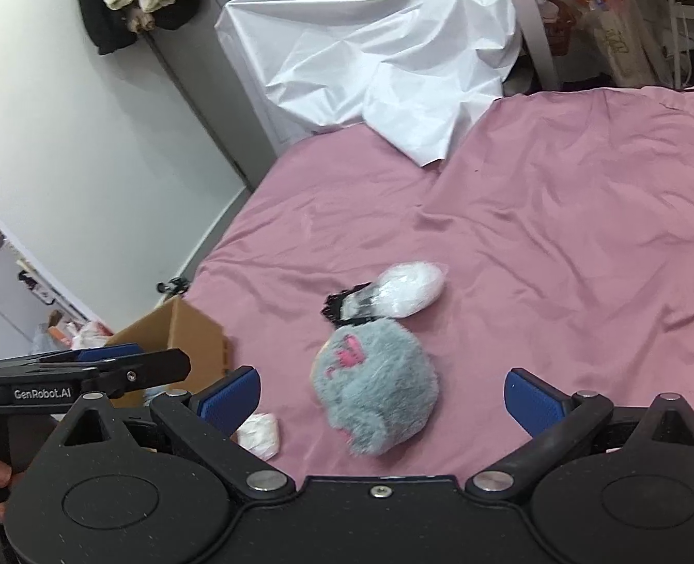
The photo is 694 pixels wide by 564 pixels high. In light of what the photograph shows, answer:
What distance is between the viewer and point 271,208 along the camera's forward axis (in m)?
0.615

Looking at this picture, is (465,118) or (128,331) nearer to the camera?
(128,331)

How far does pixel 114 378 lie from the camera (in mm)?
161

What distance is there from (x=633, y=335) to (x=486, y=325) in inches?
4.73

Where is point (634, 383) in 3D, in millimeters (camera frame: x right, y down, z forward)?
(190, 69, 199)

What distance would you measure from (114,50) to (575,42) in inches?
63.05

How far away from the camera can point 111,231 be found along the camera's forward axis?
1287mm

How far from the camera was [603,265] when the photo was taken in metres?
0.268

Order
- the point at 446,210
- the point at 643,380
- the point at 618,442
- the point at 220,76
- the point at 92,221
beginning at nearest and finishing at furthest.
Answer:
the point at 618,442 < the point at 643,380 < the point at 446,210 < the point at 92,221 < the point at 220,76

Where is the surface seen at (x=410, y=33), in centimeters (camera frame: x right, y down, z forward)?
(11.7, -49.9, 65.4)

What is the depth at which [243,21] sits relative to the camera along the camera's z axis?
2.238 feet

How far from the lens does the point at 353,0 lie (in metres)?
0.694

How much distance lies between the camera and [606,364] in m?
0.204

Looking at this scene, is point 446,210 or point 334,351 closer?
point 334,351

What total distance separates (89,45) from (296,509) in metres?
1.713

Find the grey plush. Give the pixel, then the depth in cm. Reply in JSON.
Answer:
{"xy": [374, 385], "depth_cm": 24.7}

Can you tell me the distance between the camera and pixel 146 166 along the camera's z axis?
1.381m

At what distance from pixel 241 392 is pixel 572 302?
9.79 inches
